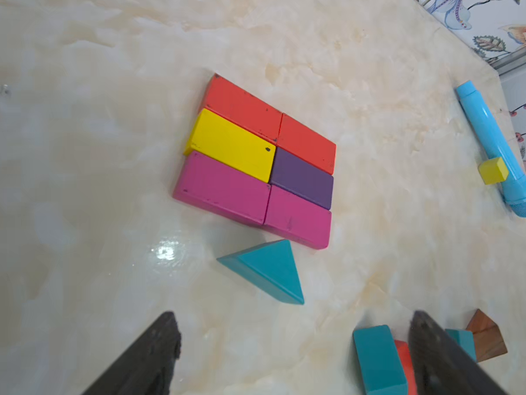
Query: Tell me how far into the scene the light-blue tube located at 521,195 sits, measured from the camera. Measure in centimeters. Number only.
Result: 47.4
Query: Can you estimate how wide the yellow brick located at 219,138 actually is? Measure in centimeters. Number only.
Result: 2.8
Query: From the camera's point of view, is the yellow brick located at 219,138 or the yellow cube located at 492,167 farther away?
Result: yellow cube
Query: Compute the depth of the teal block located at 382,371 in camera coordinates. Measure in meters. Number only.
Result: 0.212
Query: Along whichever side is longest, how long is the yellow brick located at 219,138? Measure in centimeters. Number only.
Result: 6.0
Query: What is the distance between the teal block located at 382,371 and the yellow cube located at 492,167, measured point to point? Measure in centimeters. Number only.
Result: 38.2
